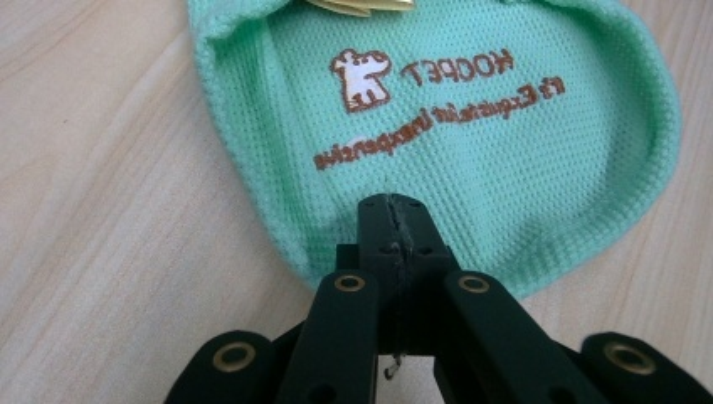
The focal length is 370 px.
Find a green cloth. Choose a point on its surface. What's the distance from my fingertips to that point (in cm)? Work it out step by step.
Where the fingertips would meet: pixel (387, 226), depth ~ 11.4 cm
Green cloth: pixel (503, 115), depth ~ 13.2 cm
Forward = object depth - fingertip depth = 13.2 - 11.4 = 1.8 cm
Right of the fingertips ~ 4.4 cm
Down from the fingertips ~ -3.9 cm
Straight-line distance = sqrt(forward**2 + right**2 + down**2) = sqrt(1.8**2 + 4.4**2 + (-3.9)**2) = 6.1 cm
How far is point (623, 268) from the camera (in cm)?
12.4
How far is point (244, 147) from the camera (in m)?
0.115
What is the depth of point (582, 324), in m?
0.117
